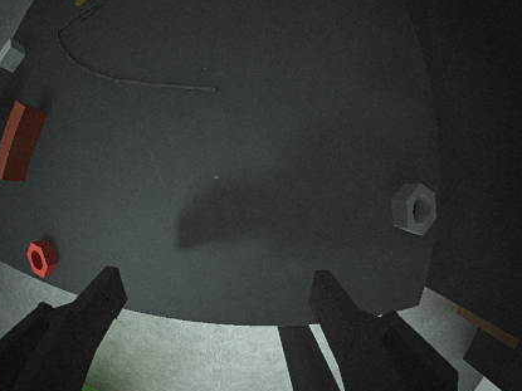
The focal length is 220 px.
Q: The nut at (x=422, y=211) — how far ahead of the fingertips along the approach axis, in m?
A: Roughly 0.040 m ahead of the tips.
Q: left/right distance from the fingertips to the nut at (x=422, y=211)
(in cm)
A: Around 17.6 cm right.
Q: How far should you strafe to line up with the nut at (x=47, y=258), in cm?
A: Close to 16.9 cm left.
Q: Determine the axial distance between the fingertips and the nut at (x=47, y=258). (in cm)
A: 3.9 cm ahead.
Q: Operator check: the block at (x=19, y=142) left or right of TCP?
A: Left for the block at (x=19, y=142).
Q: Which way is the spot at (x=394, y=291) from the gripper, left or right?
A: Right, that's it.
